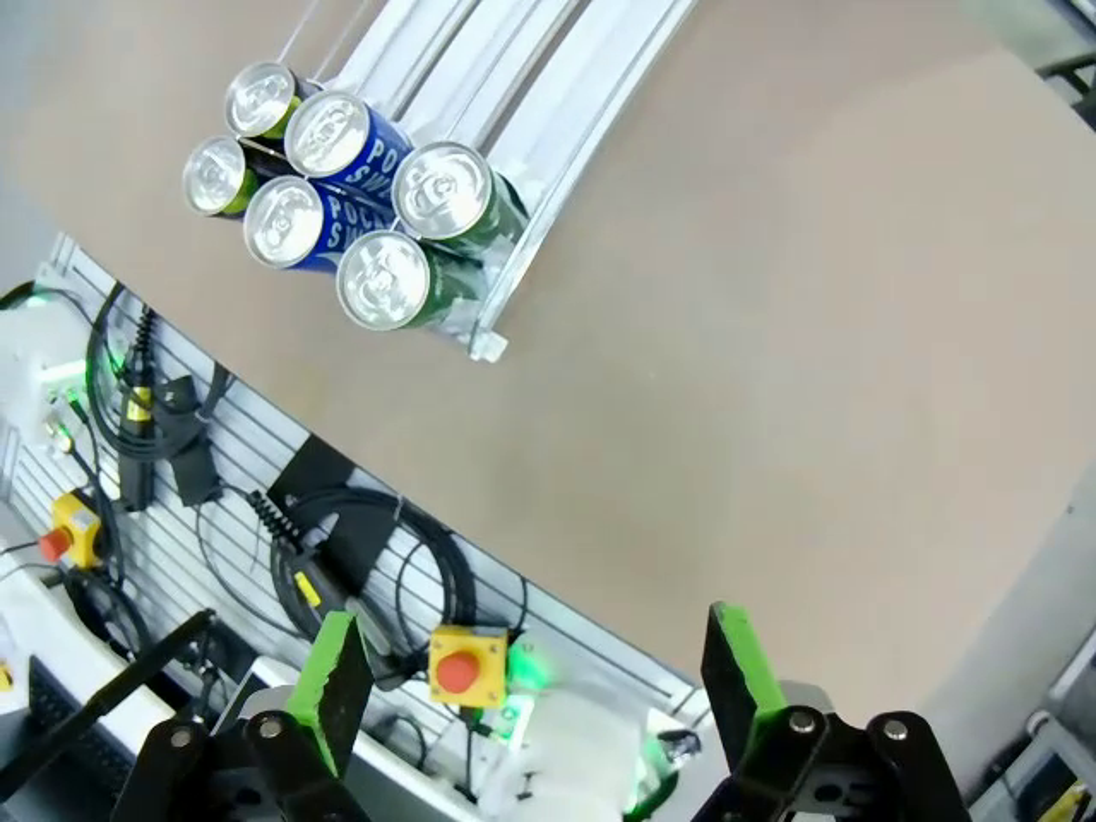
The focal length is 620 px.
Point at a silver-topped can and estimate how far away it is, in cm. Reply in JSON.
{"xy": [398, 283], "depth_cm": 30.6}
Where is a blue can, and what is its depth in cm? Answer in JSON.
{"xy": [302, 223], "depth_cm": 30.6}
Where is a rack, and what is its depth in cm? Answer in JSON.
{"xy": [526, 81], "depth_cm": 40.7}
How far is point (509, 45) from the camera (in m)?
0.404
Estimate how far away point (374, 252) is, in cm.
30.4
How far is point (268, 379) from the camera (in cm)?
47.7
